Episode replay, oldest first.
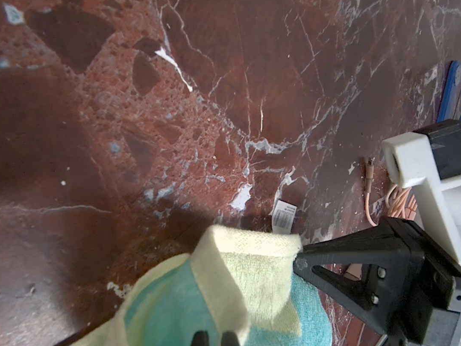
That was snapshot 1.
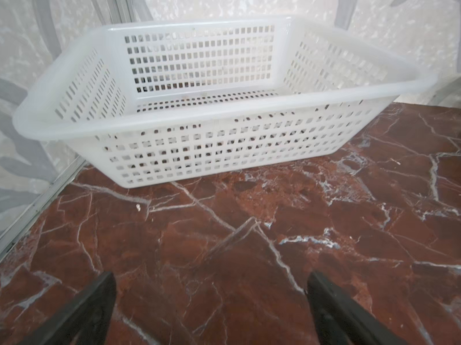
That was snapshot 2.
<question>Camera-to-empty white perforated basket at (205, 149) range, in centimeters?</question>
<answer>18.4 cm</answer>
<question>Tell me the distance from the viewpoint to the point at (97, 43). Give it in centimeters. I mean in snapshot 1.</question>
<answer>12.6 cm</answer>
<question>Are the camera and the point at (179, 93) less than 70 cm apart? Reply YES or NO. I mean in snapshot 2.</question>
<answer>YES</answer>
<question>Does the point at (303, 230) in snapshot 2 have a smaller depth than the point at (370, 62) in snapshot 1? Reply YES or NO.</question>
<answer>YES</answer>
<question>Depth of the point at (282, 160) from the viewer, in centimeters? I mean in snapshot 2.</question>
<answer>24.8 cm</answer>
